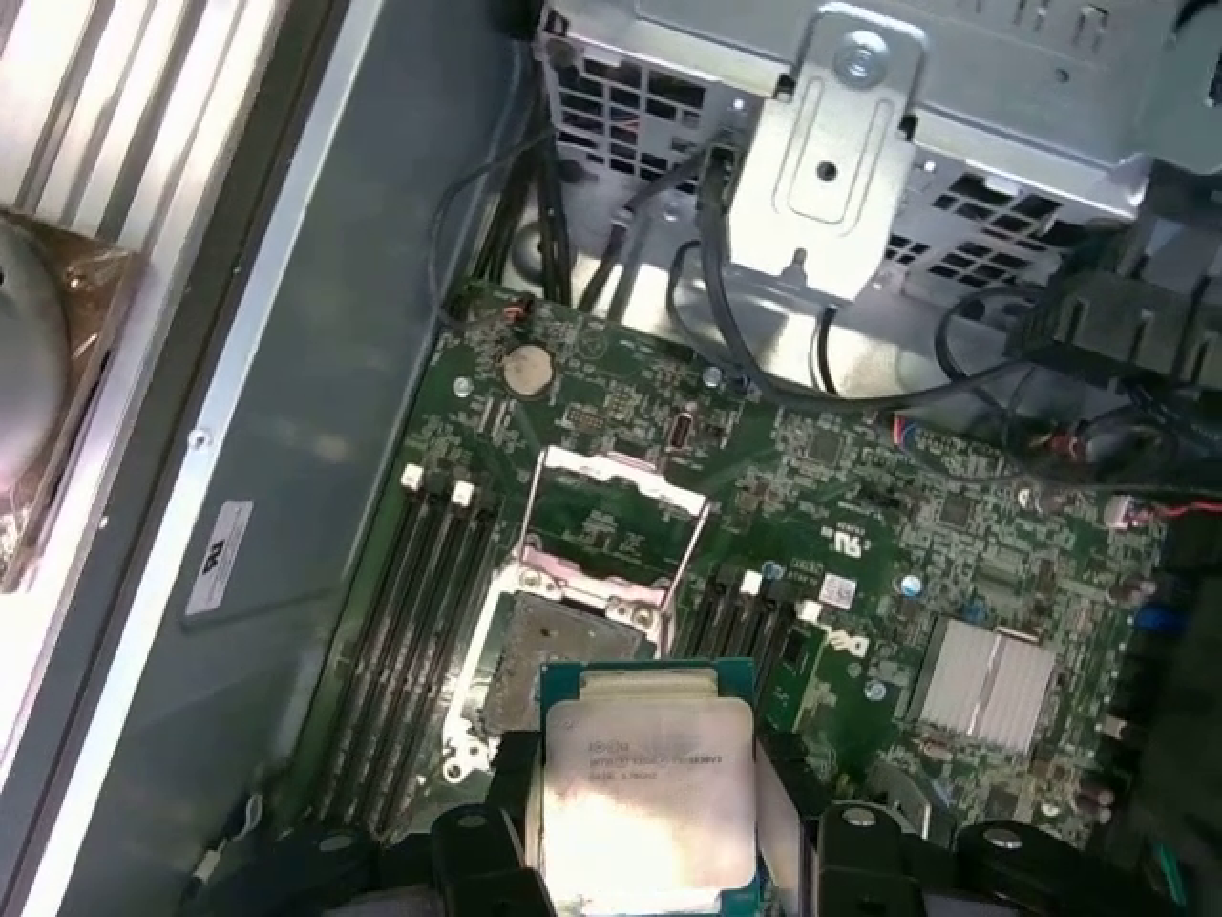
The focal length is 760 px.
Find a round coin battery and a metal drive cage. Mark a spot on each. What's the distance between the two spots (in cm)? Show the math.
Round coin battery: at (526, 365), depth ≈ 30.1 cm
Metal drive cage: at (841, 174), depth ≈ 22.7 cm
Offset across the image ≈ 11.3 cm
Depth offset = 30.1 − 22.7 = 7.4 cm
Distance = √(offset across the image² + depth offset²) = √(11.3² + 7.4²) = 13.5 cm
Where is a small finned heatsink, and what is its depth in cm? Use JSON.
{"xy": [982, 684], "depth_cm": 28.9}
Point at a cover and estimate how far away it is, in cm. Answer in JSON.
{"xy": [631, 478], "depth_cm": 30.4}
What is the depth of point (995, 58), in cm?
22.9
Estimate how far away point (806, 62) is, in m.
0.229
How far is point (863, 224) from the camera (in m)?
0.226
